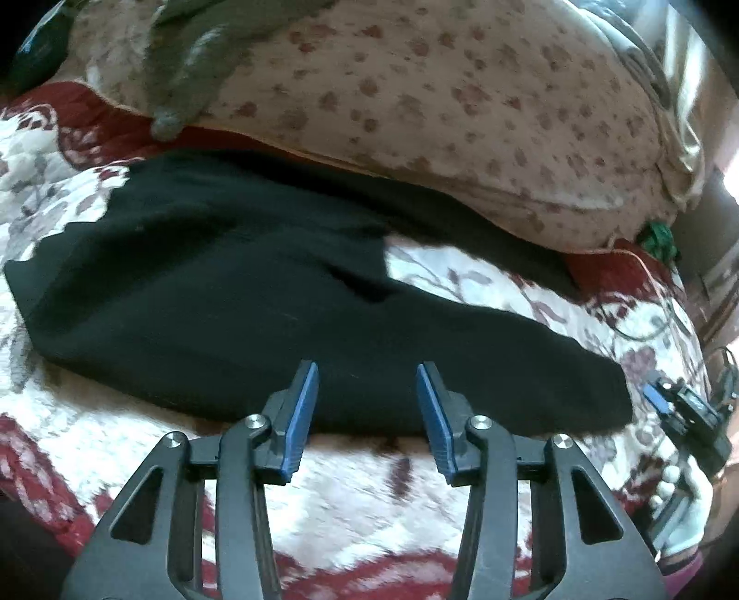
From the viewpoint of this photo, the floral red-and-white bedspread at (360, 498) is 135 mm away.
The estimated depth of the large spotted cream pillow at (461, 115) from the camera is 339 mm.
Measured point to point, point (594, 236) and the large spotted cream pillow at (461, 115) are 368 mm apart.
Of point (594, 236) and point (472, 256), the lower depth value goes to point (472, 256).
